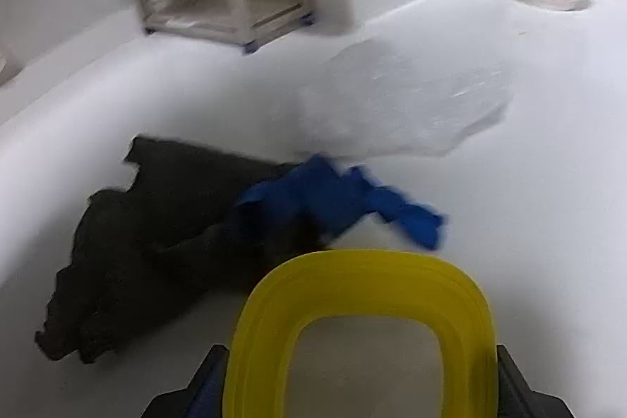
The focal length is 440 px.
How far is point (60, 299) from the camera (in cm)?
13.8
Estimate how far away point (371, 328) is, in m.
0.157
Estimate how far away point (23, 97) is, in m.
0.354
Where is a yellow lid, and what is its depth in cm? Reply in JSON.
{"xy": [329, 283], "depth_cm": 13.1}
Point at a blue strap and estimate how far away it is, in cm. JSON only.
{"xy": [313, 190], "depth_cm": 15.0}
